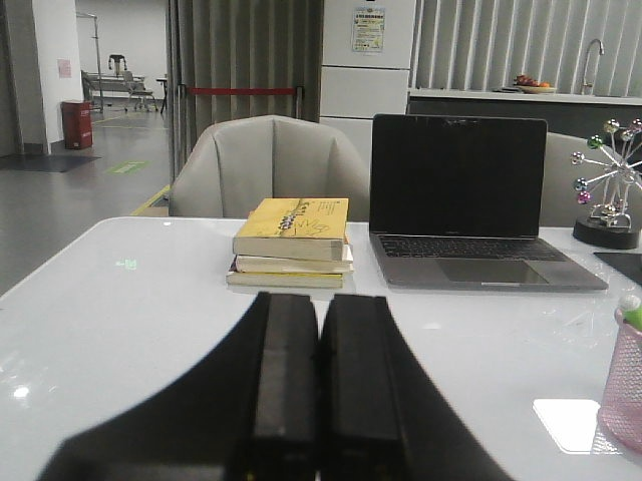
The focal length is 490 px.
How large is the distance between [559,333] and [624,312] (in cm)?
19.9

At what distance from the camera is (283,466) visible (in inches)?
2.64

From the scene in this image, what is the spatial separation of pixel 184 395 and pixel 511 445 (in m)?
0.388

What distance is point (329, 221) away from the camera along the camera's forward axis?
70.2 centimetres

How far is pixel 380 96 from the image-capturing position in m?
3.191

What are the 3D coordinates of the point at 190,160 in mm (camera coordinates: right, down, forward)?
(-300, -130, 1121)

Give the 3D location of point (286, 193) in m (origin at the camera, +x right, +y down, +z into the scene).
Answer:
(-0.088, -0.060, 1.214)

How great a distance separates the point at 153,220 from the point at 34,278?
10.69 inches

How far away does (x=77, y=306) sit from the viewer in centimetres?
57.9

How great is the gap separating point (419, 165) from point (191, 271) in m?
0.413

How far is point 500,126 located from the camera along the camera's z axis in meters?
0.835

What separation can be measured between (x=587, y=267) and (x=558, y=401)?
390mm

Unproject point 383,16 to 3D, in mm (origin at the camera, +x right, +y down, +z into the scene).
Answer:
(381, -1245, 3055)

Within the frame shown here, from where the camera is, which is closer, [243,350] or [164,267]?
[243,350]

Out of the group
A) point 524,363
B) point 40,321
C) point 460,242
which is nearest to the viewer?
point 524,363

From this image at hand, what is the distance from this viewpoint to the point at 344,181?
1.153 m

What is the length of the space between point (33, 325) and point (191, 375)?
1.786 ft

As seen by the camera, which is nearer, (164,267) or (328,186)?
(164,267)

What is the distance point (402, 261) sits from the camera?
73.0 cm

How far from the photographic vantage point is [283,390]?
79mm

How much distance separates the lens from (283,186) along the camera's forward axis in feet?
3.986

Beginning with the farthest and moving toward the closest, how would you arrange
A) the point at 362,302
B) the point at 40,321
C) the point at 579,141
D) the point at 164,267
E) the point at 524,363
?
1. the point at 579,141
2. the point at 164,267
3. the point at 40,321
4. the point at 524,363
5. the point at 362,302
